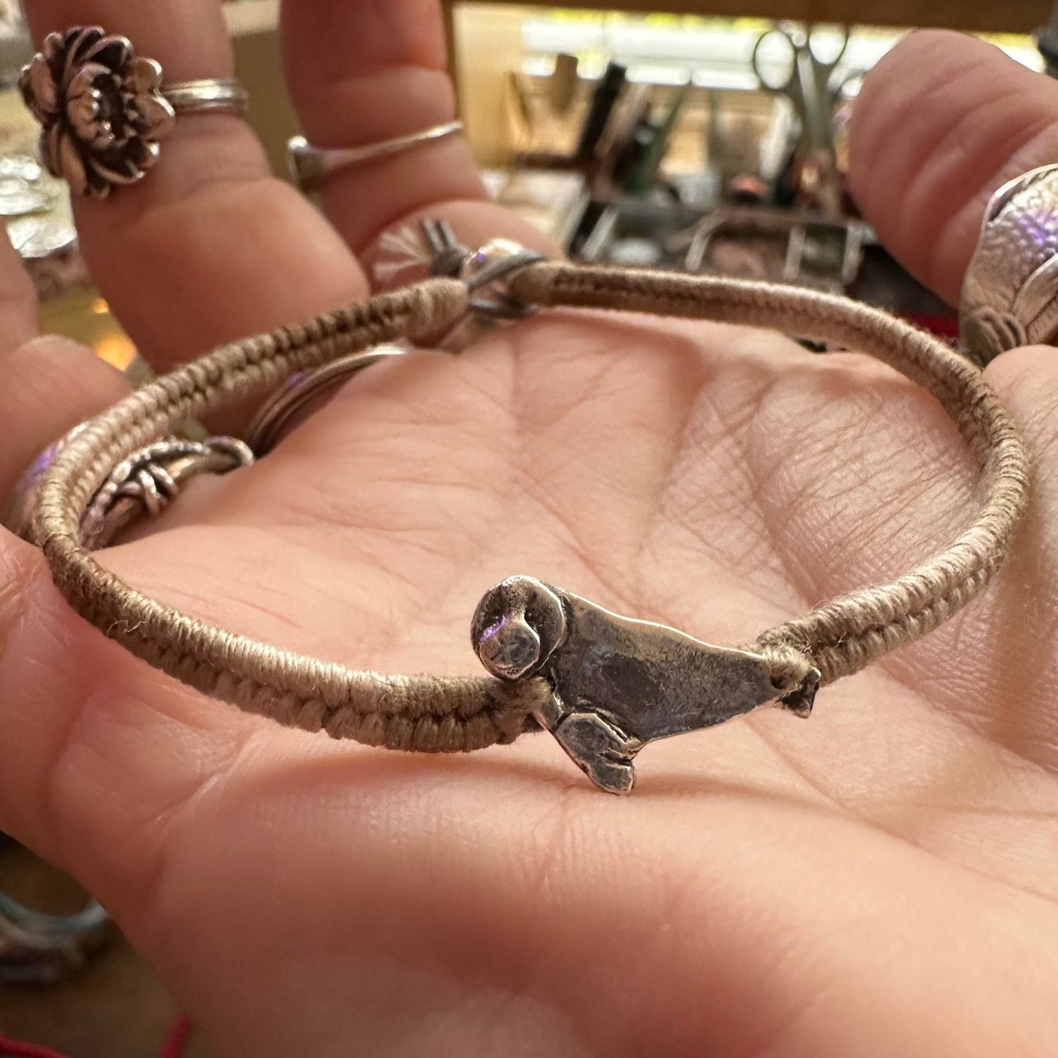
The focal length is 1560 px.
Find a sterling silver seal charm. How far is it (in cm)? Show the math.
Pixel: (617, 675)
Edges: (471, 630), (807, 713)
Span in the image = sqrt((807 - 471)^2 + (713 - 630)^2) = 346 px
Physical span ≈ 2.1 cm
Depth = focal length * physical span / span in the image = 1560 * 2.1 / 346 = 9.5 cm
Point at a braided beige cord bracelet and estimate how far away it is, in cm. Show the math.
Pixel: (535, 618)
Edges: (54, 566), (1017, 522)
Span in the image = sqrt((1017 - 54)^2 + (566 - 522)^2) = 964 px
Physical span ≈ 6.1 cm
Depth = focal length * physical span / span in the image = 1560 * 6.1 / 964 = 9.9 cm
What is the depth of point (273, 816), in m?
0.094
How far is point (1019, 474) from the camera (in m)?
0.109
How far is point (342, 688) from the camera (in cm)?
9.6
